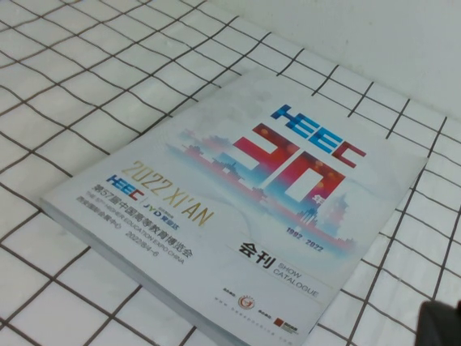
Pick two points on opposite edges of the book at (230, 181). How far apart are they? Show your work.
Physical size: about 21.6 cm
Opposite edges: (157, 126), (350, 273)
Apparent size = sqrt((350 - 157)^2 + (273 - 126)^2) = 243 px
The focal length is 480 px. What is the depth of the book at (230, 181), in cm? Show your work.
Depth = focal length * physical size / apparent size = 480 * 21.6 / 243 = 42.7 cm
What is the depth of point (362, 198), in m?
0.45
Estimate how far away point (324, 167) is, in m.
0.46
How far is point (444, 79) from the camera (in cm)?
57.6
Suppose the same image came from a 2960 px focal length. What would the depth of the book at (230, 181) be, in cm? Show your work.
Depth = focal length * physical size / apparent size = 2960 * 21.6 / 243 = 263.1 cm
